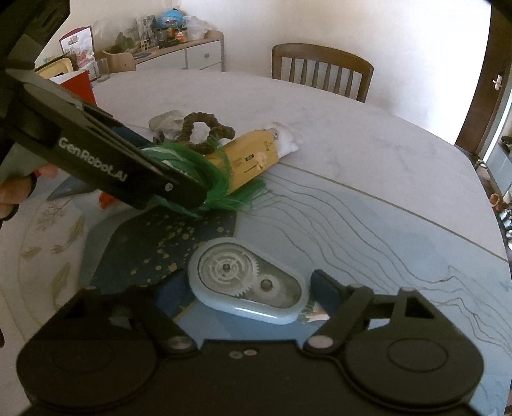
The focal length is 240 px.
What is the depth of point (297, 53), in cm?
86.1
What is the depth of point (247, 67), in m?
1.106
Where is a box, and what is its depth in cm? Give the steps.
Position in the image: (251, 153)
Endpoints: (236, 138), (257, 175)
Span in the image = sqrt((257 - 236)^2 + (175 - 138)^2) = 43 px
Physical span: about 3.9 cm
Depth = focal length * physical span / span in the image = 240 * 3.9 / 43 = 21.8 cm
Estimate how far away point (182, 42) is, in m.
0.883
